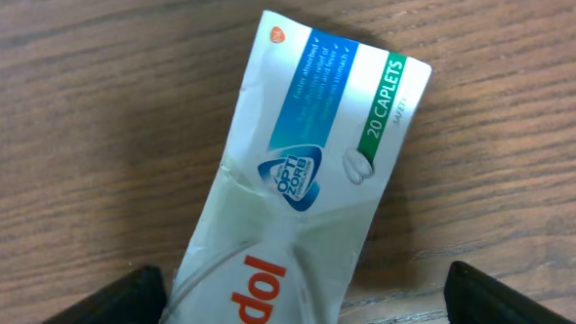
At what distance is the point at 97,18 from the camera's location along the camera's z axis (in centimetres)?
13.2

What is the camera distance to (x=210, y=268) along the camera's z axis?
0.088 metres

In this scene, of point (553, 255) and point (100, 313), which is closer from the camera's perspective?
point (100, 313)

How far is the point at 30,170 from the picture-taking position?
13.1 centimetres

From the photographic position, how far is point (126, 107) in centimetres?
12.9

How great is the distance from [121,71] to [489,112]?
14.6cm

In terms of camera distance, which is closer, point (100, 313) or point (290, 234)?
point (100, 313)

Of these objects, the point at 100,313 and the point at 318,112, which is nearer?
the point at 100,313

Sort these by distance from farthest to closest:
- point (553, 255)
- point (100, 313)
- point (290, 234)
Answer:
point (553, 255), point (290, 234), point (100, 313)

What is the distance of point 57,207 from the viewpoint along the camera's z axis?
0.424 ft

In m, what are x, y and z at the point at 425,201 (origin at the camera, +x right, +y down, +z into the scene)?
(0.052, 0.015, 0.118)

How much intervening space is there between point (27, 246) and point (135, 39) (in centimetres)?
9.4

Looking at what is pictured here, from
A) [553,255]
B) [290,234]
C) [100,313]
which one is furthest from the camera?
[553,255]

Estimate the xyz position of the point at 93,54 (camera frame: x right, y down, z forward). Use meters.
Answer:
(-0.080, -0.044, 0.132)

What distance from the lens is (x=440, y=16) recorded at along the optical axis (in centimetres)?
12.1

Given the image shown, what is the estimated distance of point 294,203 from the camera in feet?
0.293

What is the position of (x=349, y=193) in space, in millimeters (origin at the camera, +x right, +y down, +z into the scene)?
(18, 9, 91)

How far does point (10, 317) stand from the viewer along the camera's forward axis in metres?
0.128

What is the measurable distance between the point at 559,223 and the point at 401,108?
0.264ft

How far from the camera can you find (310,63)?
95mm

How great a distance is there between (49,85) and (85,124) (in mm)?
23

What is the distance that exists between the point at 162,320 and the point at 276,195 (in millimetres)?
48

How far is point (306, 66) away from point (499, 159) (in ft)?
0.269
